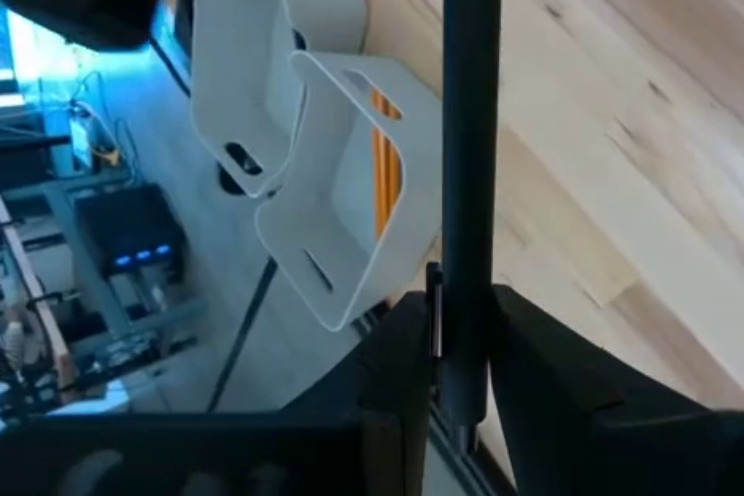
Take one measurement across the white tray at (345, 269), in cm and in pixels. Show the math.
True span ≈ 21.9 cm
Edges: (324, 325), (384, 59)
Span in the image = √((384 - 324)² + (325 - 59)²) = 273 px
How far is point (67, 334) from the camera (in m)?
2.895
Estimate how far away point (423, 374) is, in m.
0.074
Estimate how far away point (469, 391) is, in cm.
9.9
